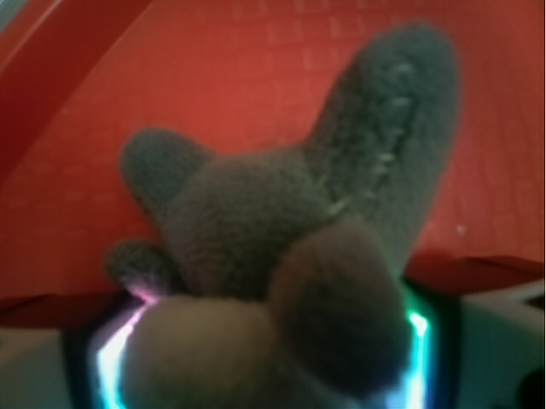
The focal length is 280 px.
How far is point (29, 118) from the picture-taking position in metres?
0.075

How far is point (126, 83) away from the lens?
80 millimetres

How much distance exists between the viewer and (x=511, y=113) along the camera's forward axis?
3.01 inches

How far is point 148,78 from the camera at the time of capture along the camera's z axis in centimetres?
8.0

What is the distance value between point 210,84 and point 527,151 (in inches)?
3.78

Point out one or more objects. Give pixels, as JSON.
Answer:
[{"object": "plush", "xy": [281, 238]}]

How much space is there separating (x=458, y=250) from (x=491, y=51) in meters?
0.062

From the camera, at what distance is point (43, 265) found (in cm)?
7.8

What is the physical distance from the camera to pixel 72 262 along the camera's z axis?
78 millimetres

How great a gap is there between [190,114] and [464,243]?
3.36 inches

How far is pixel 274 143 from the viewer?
79mm

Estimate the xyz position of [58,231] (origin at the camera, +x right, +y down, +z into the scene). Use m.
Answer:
(-0.059, 0.007, 0.079)

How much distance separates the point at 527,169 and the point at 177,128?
0.339ft

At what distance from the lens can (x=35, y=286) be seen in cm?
7.8

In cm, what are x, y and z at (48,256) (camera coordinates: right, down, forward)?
(-6.2, 1.4, 7.9)
